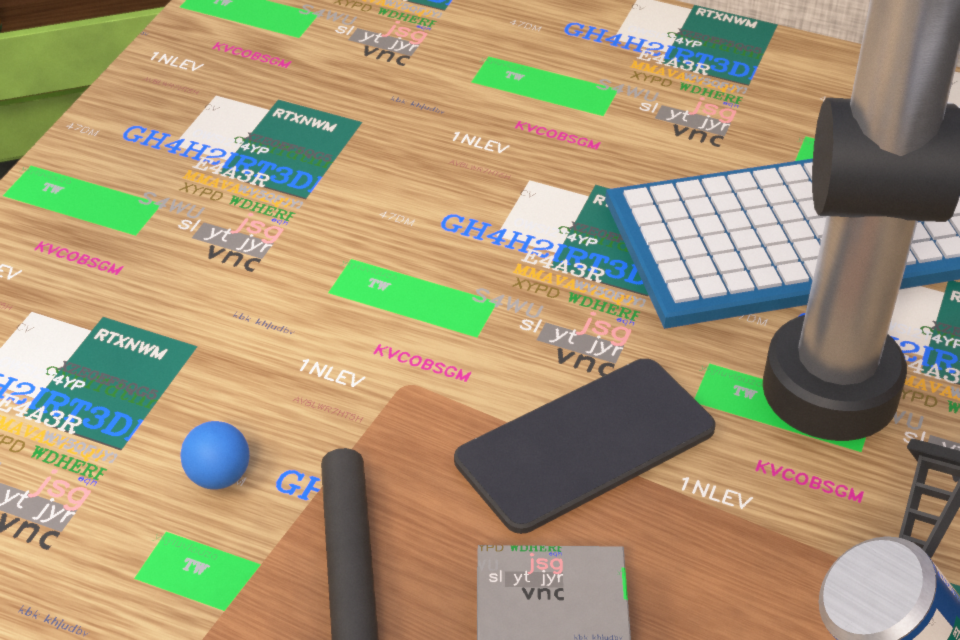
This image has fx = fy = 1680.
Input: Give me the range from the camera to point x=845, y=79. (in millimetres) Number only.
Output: 1279
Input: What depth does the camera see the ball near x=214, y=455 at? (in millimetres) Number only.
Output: 955
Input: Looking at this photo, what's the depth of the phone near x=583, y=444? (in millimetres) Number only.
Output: 1001
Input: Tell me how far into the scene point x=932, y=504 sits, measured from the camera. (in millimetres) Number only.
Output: 984
